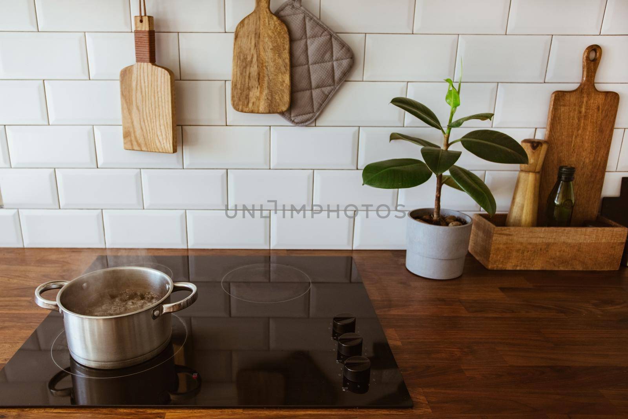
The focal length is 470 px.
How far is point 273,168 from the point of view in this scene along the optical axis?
3.52ft

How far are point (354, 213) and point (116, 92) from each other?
0.60 metres

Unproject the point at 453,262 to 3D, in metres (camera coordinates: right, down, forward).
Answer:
(0.29, 0.11, 0.97)

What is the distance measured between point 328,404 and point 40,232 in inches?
33.3

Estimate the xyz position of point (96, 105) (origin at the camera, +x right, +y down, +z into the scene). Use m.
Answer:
(-0.47, -0.23, 1.01)

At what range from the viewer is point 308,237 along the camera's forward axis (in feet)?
3.69

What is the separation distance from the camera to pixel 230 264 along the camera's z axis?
1.03 m

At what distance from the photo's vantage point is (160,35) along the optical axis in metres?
0.98

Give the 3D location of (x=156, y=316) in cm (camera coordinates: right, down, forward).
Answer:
(-23, 15, 67)

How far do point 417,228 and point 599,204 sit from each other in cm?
51

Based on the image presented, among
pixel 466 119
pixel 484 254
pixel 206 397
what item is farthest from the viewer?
pixel 484 254

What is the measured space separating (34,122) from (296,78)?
586mm

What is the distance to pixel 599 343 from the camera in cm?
77

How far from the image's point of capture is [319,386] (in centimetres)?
64

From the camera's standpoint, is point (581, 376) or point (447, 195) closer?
point (581, 376)

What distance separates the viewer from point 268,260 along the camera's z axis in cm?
106

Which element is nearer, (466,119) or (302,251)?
(466,119)

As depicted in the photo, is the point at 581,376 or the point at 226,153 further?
the point at 226,153

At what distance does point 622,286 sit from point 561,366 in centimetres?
39

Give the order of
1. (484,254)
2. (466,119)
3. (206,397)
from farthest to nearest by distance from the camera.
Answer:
1. (484,254)
2. (466,119)
3. (206,397)

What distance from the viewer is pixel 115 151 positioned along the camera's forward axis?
1047 mm

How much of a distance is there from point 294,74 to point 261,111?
108mm

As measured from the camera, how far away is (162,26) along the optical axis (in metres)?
0.98
